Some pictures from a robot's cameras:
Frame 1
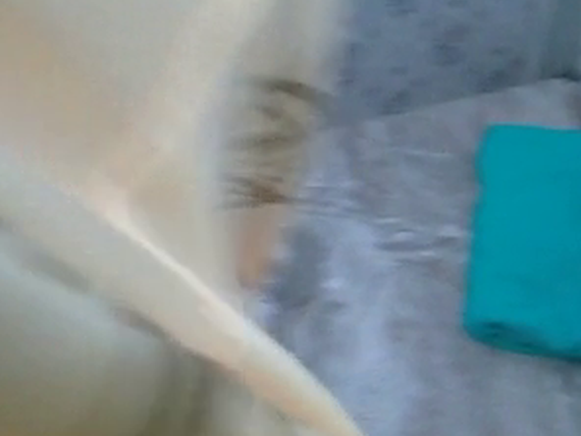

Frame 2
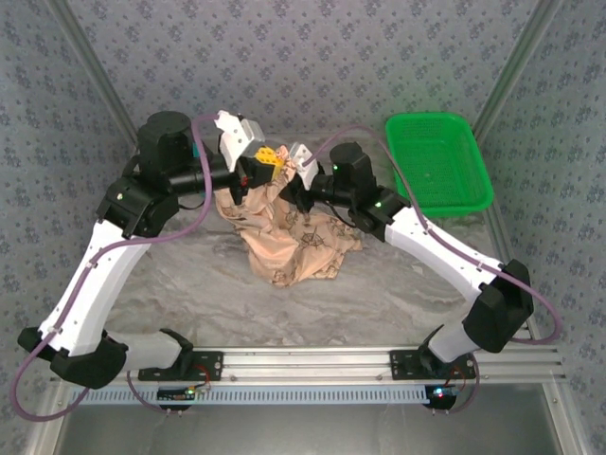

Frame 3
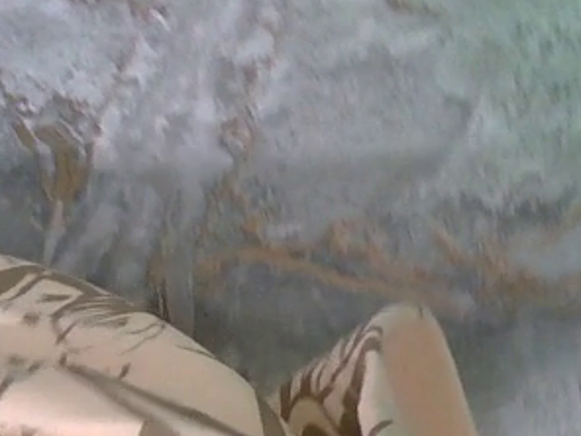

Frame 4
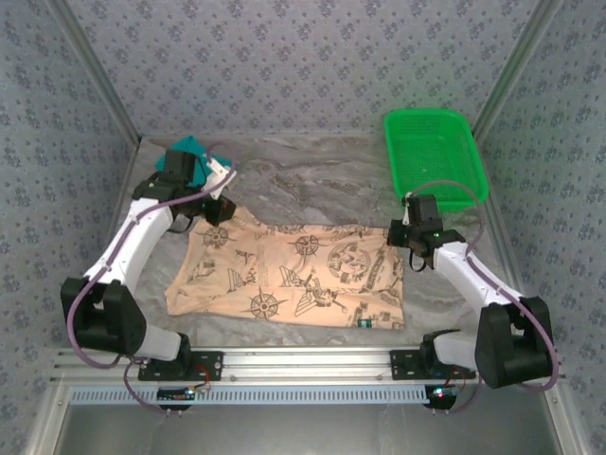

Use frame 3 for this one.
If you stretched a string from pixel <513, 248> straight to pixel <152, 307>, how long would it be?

Somewhere around 0.091 metres.

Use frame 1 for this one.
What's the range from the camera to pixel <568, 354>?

Roughly 0.481 metres from the viewpoint.

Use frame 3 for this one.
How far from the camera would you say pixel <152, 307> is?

Close to 0.199 metres.

